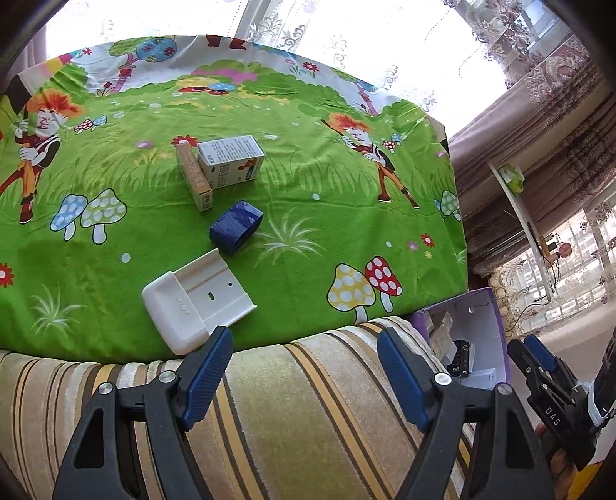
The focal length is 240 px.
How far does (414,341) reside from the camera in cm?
21.2

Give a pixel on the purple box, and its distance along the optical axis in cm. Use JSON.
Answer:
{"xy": [481, 319], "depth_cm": 43.7}

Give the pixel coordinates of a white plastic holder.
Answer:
(192,303)

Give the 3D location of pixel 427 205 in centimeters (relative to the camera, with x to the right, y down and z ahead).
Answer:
(24.1, -11.8, 40.8)

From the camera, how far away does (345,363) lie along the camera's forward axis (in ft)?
0.54

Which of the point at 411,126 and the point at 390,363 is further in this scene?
the point at 411,126

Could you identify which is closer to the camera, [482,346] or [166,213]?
[166,213]

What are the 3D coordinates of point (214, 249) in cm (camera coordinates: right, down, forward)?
(-7.9, -1.5, 19.9)

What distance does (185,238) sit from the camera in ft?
0.68

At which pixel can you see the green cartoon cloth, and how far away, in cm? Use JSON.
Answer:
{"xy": [308, 200], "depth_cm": 28.9}

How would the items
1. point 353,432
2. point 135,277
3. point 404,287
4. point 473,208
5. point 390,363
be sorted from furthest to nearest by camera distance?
point 473,208, point 404,287, point 135,277, point 353,432, point 390,363

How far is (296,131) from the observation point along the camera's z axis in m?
0.35

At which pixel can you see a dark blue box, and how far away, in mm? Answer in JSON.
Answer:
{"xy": [236, 227], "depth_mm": 206}

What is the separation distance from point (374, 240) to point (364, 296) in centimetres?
8.5

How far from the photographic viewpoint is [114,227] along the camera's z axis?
17.7cm

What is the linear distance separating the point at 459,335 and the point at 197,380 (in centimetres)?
58.8

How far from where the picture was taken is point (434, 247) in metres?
0.37

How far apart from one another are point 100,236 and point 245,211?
0.503 ft

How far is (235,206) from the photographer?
0.713 feet

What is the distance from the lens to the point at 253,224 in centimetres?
21.6

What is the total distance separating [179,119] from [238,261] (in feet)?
0.82

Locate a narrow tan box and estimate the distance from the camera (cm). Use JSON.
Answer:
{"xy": [194, 175], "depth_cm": 20.3}
